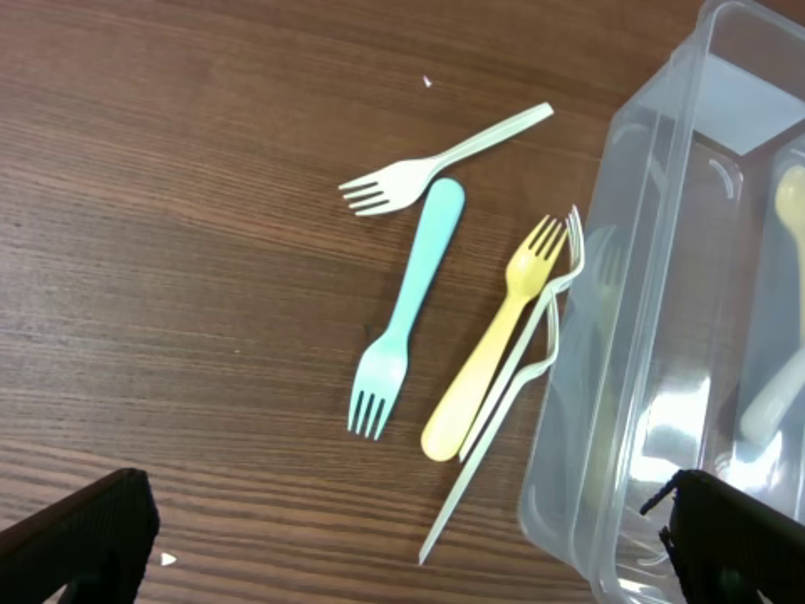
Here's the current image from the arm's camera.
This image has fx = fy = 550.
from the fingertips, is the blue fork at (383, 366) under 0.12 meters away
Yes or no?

no

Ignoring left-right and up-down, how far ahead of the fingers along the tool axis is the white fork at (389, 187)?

0.247 meters

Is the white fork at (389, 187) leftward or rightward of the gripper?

left

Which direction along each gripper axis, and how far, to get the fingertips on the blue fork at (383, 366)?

0.016 meters left, 0.088 meters down, 0.178 meters forward

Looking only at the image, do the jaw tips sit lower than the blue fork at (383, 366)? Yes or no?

yes

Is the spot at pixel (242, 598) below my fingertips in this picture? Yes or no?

yes

